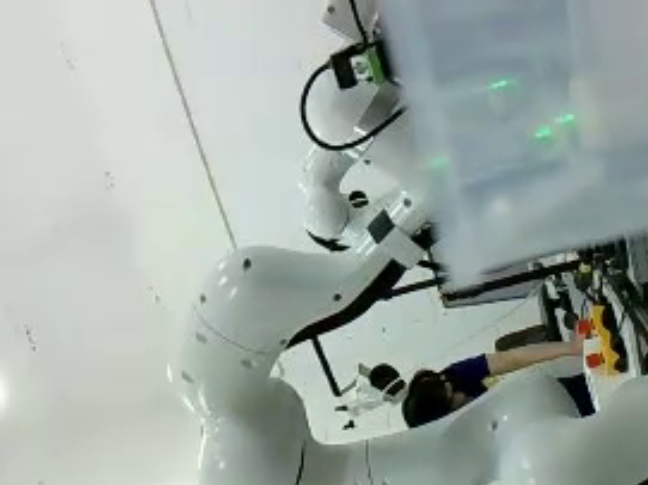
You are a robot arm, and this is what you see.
The photo places pixel (29,467) at a depth of 4.72 m.
The depth of pixel (101,192) is 4.51 m.
The distance from the camera to pixel (84,101) is 4.33 m.
Pixel (221,146) lies at roughly 4.52 m from the camera.
Seen from the camera, pixel (218,283) lies at a depth of 0.87 m.
Pixel (101,192) and pixel (84,101) sit about 0.49 m from each other.
The distance between the camera and pixel (32,342) comes out to 4.75 m.
